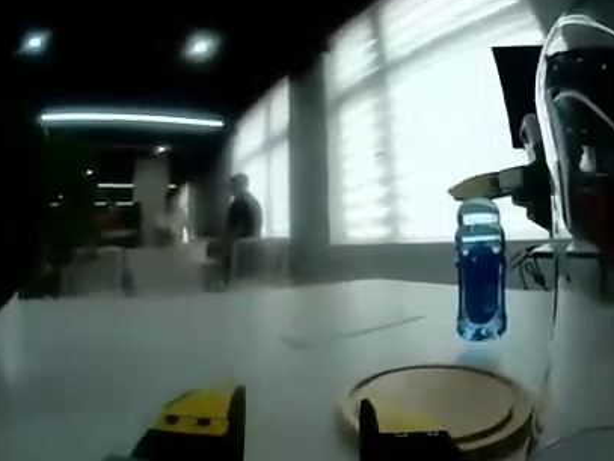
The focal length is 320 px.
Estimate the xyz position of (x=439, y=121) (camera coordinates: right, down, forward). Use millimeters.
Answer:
(762, -649, 1673)

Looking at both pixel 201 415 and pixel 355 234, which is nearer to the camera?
pixel 201 415

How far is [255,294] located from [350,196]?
1.49 m

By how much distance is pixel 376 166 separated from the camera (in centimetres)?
212.2

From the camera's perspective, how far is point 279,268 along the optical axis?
244.8 centimetres

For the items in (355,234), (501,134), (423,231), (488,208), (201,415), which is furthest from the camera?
(355,234)

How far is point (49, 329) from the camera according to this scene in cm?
47.1

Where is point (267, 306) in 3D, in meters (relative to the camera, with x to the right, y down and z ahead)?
(-0.102, 0.195, 0.805)

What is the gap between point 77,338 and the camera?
0.44 metres

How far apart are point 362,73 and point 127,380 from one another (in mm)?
2445

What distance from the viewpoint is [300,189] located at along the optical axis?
2.93m

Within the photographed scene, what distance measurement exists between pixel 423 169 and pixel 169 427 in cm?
191.0

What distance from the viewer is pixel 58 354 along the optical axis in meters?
0.34

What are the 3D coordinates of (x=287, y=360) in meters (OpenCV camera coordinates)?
(-0.026, 0.169, 0.393)

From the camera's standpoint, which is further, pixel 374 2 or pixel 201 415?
pixel 374 2

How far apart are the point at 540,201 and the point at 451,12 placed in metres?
1.87

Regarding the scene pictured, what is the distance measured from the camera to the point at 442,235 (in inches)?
66.06

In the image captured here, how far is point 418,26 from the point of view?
172.9 cm

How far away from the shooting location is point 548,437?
147mm

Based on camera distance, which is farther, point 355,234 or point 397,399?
point 355,234

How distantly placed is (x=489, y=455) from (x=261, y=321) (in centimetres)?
52.7

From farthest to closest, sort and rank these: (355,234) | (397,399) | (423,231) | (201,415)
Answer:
(355,234)
(423,231)
(397,399)
(201,415)

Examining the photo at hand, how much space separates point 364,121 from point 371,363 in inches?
83.23
